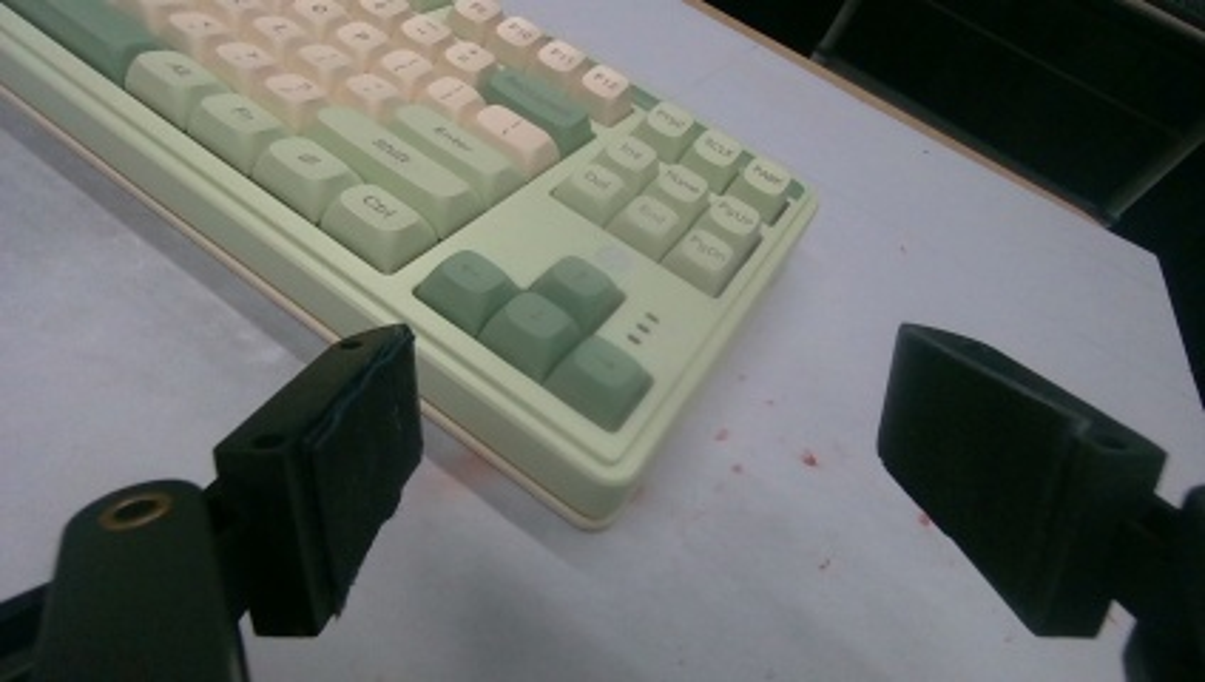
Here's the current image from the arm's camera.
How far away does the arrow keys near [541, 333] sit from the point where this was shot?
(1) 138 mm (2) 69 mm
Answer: (1) 138 mm
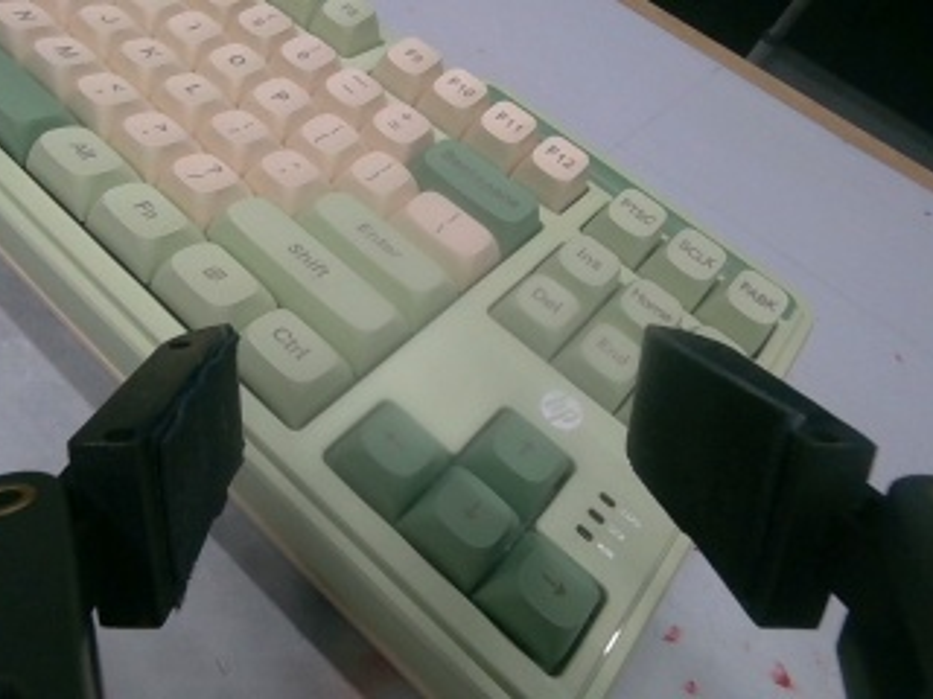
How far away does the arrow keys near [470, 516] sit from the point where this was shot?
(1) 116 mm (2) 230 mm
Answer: (1) 116 mm
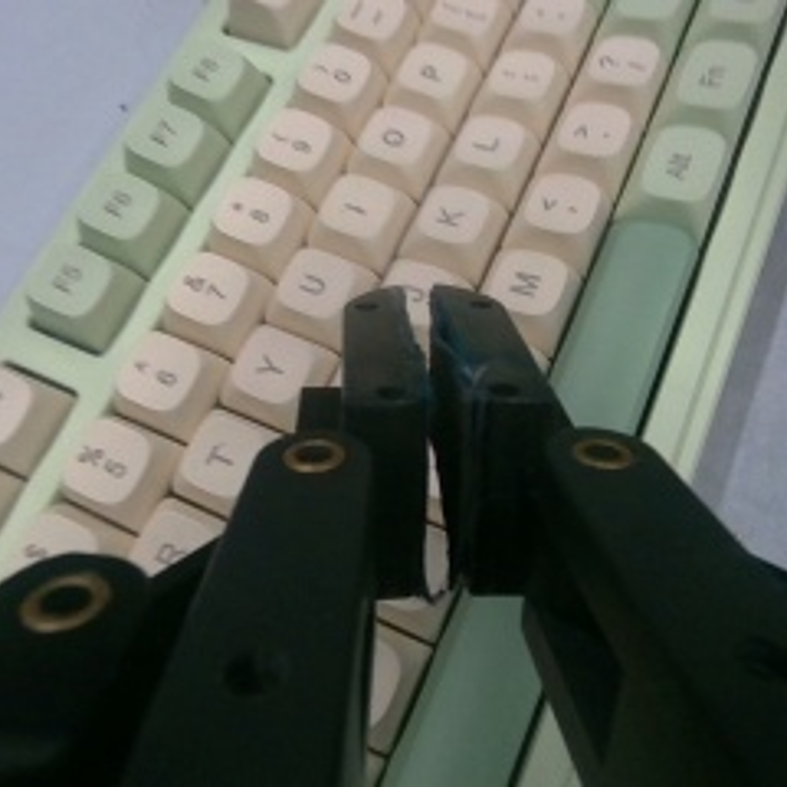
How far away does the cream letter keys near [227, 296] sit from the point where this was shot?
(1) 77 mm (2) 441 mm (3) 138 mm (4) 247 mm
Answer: (3) 138 mm
